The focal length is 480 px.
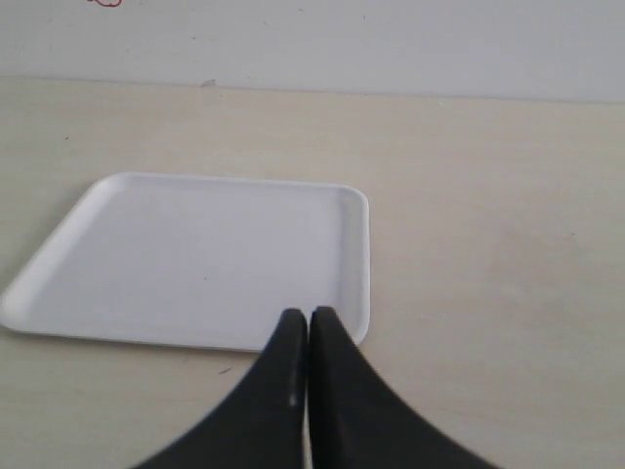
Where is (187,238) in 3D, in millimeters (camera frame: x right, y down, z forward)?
(-105, 20, 409)

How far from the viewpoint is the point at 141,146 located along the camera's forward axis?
537mm

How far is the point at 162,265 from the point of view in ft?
1.26

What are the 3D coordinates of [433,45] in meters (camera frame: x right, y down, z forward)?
(0.153, -0.213, 0.609)

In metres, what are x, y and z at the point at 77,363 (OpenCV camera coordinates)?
(-0.150, 0.096, 0.312)

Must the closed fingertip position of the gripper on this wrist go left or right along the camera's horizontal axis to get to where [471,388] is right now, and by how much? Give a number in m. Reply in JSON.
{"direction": "right", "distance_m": 0.098}

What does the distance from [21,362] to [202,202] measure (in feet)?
0.63

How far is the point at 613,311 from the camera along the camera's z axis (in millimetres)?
345

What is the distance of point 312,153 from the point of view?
52.6 centimetres

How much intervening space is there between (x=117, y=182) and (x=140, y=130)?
4.78 inches

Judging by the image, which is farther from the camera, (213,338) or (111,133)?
(111,133)

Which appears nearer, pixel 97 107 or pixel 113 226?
pixel 113 226

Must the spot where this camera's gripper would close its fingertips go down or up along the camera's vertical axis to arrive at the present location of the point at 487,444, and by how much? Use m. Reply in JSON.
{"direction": "down", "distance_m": 0.095}

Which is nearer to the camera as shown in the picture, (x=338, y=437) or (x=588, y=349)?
(x=338, y=437)

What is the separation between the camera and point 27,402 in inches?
11.45

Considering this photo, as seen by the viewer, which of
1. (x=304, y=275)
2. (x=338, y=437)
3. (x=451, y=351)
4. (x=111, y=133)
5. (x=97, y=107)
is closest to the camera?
(x=338, y=437)

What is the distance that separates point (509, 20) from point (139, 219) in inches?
18.96

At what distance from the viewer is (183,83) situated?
0.67 metres

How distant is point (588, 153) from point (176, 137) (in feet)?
1.50

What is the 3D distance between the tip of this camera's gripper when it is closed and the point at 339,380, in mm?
38

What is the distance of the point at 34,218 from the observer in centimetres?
43.3

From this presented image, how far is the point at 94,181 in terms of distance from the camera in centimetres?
48.2

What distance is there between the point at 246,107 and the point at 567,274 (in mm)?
415

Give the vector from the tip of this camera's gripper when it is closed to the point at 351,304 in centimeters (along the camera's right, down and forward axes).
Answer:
(2.9, 3.3, 22.8)

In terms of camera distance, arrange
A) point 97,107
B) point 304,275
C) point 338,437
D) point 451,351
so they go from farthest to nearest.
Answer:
point 97,107 → point 304,275 → point 451,351 → point 338,437

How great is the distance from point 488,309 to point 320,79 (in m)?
0.41

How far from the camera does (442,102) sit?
63.5cm
